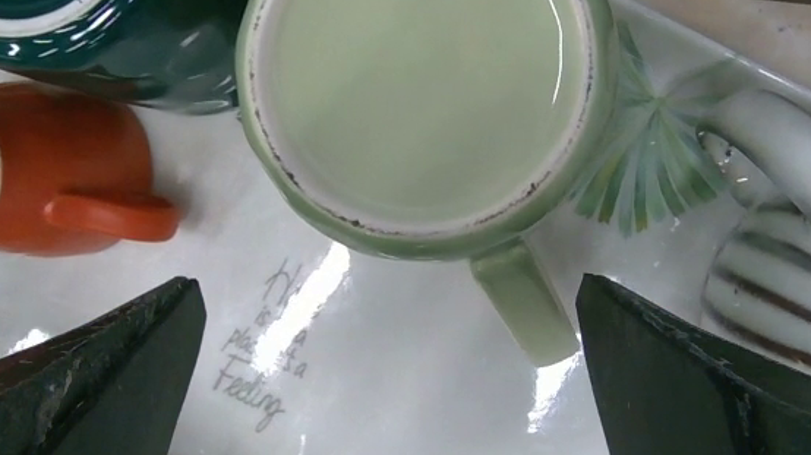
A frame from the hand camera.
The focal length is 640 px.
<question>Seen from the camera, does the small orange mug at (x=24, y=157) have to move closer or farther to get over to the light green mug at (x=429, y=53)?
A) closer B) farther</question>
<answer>A</answer>
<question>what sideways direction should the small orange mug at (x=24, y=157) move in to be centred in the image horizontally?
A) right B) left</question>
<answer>A</answer>
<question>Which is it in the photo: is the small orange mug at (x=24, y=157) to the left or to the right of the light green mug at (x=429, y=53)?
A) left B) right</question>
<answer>A</answer>
